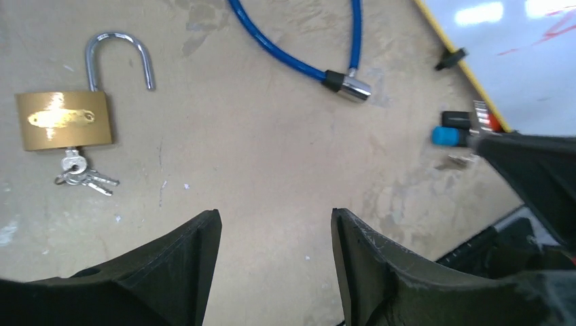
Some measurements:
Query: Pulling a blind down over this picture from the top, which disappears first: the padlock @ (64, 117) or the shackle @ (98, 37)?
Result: the shackle
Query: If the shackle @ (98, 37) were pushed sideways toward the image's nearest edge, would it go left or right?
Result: left
